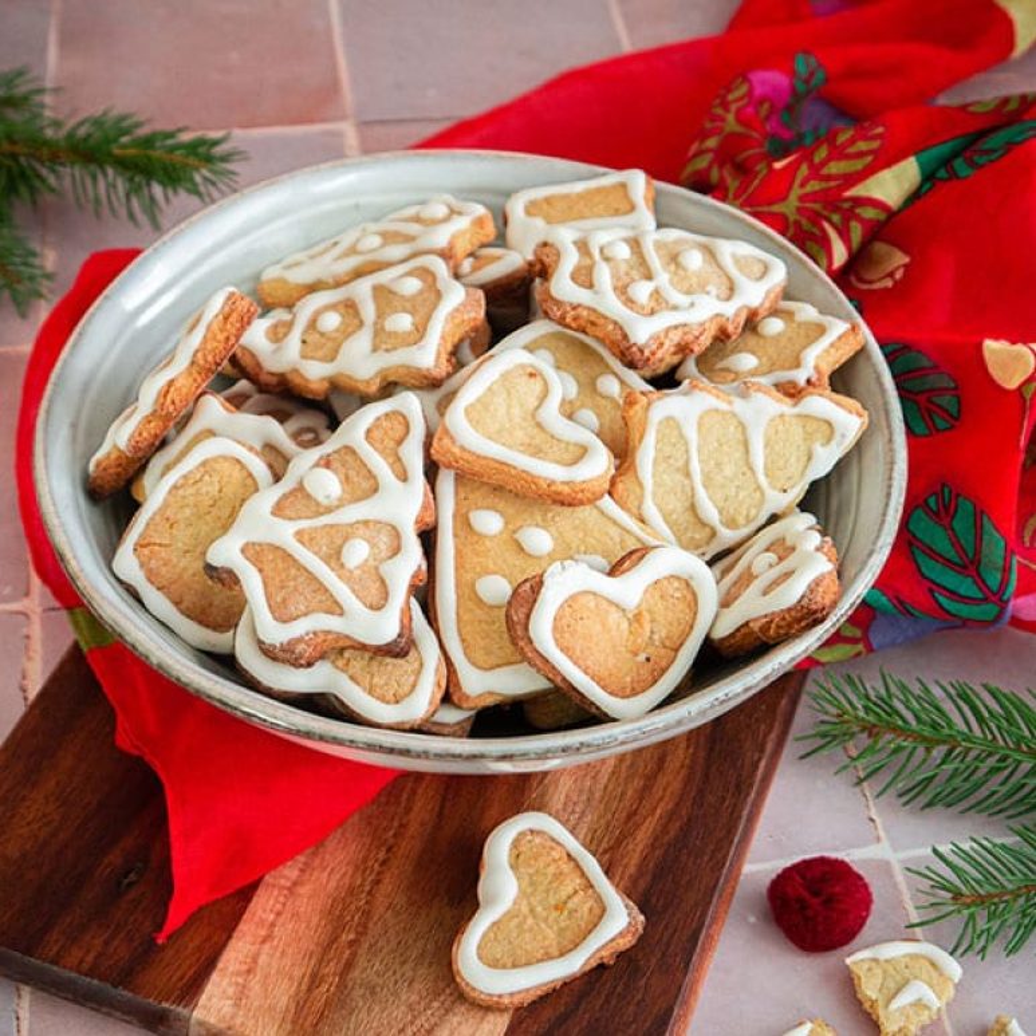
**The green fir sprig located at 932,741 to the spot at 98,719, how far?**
25.2 centimeters.

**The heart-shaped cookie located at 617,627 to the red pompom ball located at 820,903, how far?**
11.3 centimeters.

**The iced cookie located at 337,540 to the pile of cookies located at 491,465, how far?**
4.8 centimeters.

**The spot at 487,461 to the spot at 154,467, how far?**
10.1 centimeters.

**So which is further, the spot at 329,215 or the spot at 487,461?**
The spot at 329,215.

